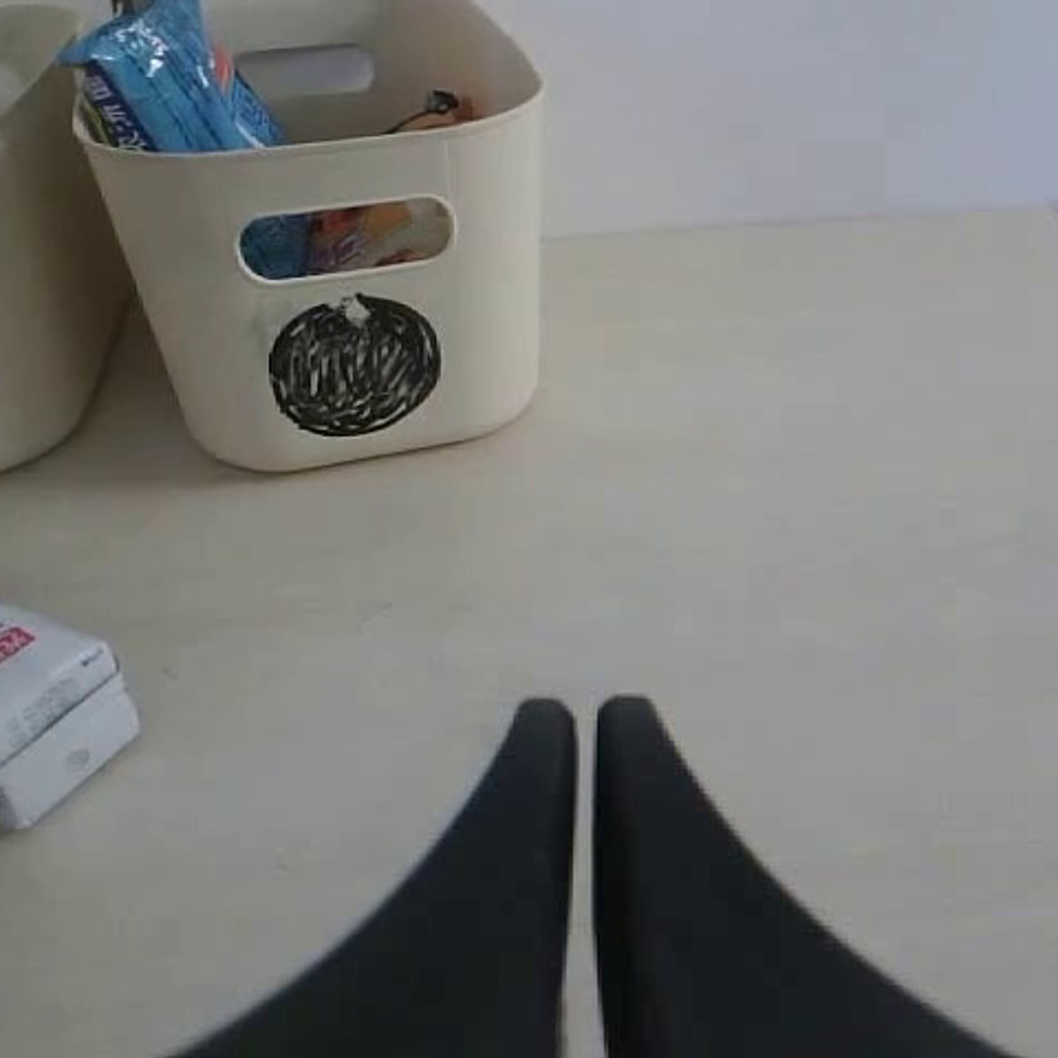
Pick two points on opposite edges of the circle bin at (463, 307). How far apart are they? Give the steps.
Actual size ~ 15.7 cm
Opposite edges: (127, 259), (538, 191)
Apparent size = sqrt((538 - 127)**2 + (259 - 191)**2) = 417 px
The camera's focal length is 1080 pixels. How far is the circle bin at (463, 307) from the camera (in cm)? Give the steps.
Depth = focal length * actual size / apparent size = 1080 * 15.7 / 417 = 40.7 cm
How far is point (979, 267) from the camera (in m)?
0.619
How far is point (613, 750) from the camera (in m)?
0.104
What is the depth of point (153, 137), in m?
0.422
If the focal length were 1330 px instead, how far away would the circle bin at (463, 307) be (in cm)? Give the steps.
Depth = focal length * actual size / apparent size = 1330 * 15.7 / 417 = 50.1 cm
